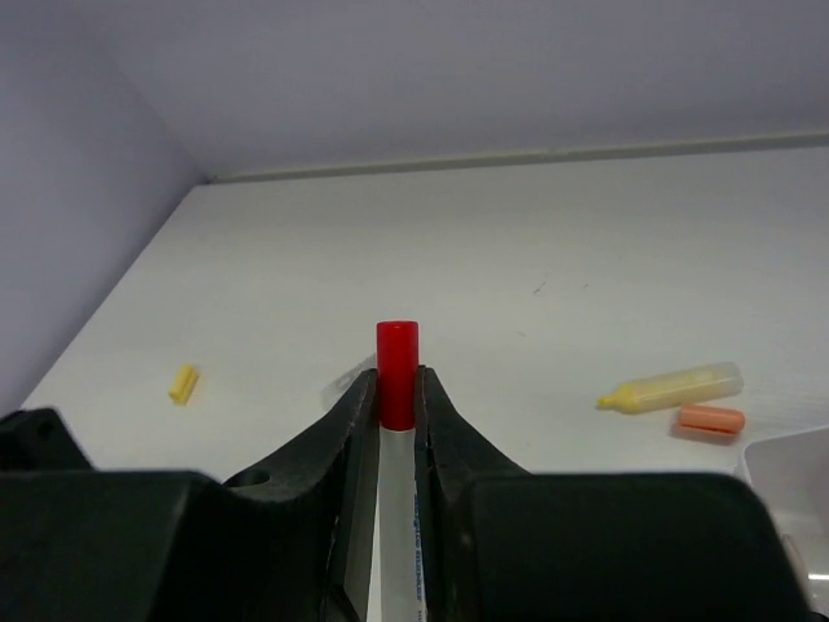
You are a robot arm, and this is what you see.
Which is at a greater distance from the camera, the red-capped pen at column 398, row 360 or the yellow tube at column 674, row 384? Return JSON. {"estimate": "yellow tube"}
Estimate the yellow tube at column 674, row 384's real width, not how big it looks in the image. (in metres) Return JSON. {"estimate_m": 0.025}
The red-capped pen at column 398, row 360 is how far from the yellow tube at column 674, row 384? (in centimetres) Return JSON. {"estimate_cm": 31.3}
